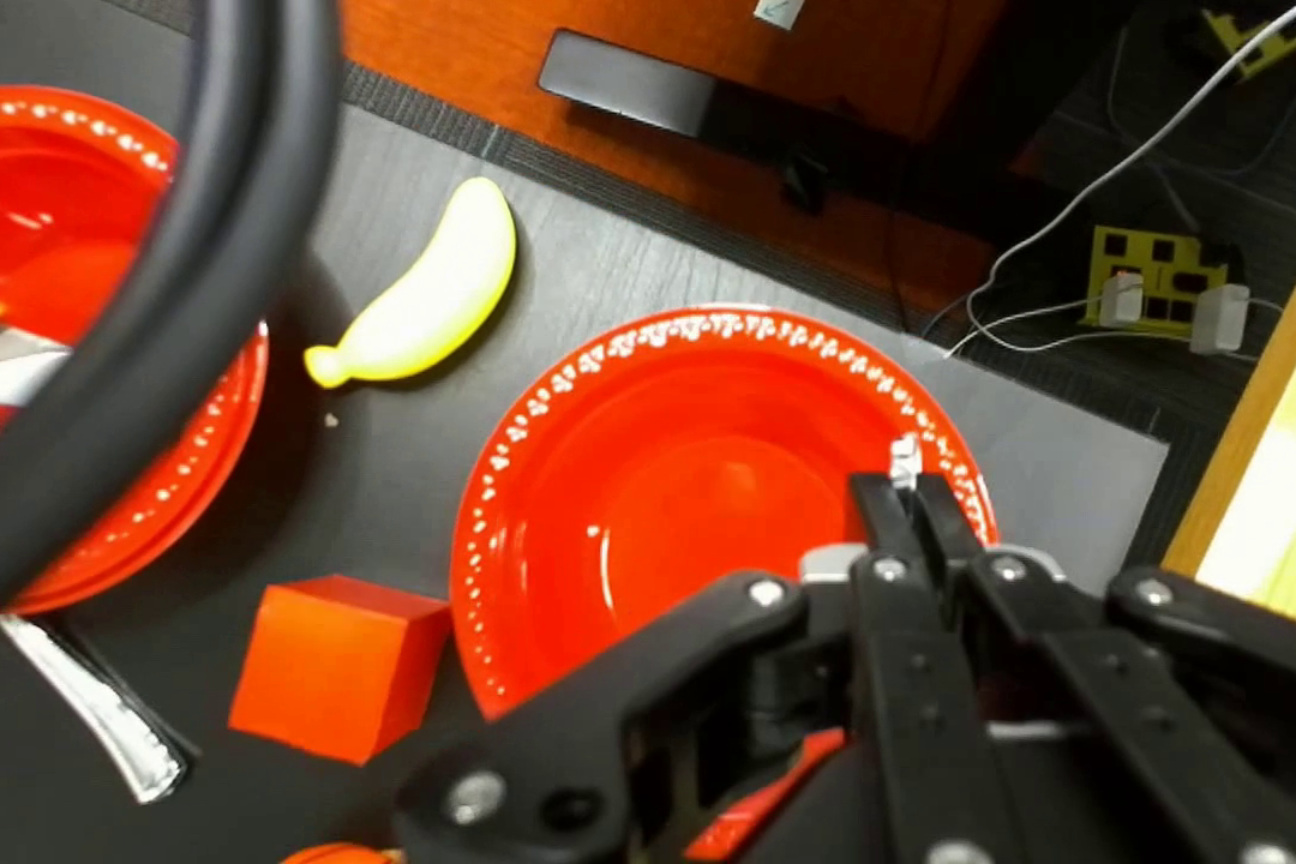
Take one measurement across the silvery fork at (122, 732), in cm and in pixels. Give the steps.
Real size ≈ 7.8 cm
Endpoints: (39, 628), (170, 792)
Size in the image = sqrt((170 - 39)^2 + (792 - 628)^2) = 210 px
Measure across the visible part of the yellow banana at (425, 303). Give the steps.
Real size ≈ 8.5 cm
Endpoints: (355, 379), (512, 210)
Size in the image = sqrt((512 - 355)^2 + (379 - 210)^2) = 231 px
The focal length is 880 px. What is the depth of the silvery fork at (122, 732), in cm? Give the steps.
Distance = focal length * real size / size in the image = 880 * 7.8 / 210 = 32.7 cm
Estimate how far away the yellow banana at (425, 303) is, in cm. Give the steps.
Distance = focal length * real size / size in the image = 880 * 8.5 / 231 = 32.4 cm
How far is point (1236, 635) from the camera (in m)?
0.111
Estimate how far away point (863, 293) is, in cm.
112.5
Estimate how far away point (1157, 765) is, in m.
0.081
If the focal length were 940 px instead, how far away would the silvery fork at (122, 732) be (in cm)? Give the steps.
Distance = focal length * real size / size in the image = 940 * 7.8 / 210 = 34.9 cm
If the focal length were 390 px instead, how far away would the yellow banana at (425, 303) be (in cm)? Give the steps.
Distance = focal length * real size / size in the image = 390 * 8.5 / 231 = 14.4 cm
